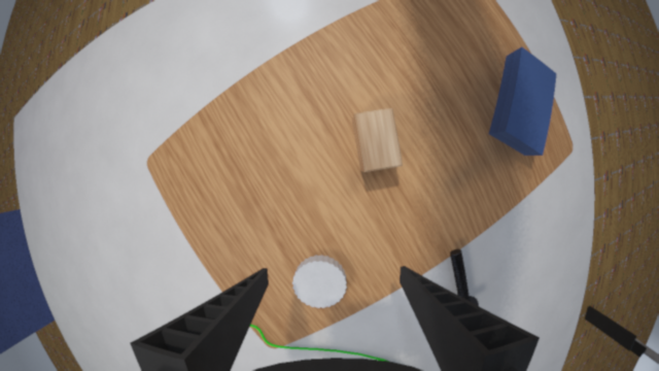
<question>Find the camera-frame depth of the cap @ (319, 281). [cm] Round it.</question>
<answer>22</answer>
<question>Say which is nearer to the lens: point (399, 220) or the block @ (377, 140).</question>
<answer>block @ (377, 140)</answer>
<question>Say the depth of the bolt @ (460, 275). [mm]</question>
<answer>210</answer>
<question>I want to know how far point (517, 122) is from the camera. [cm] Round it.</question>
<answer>19</answer>
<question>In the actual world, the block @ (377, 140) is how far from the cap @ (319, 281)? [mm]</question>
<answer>130</answer>
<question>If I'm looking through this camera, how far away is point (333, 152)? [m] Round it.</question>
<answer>0.22</answer>
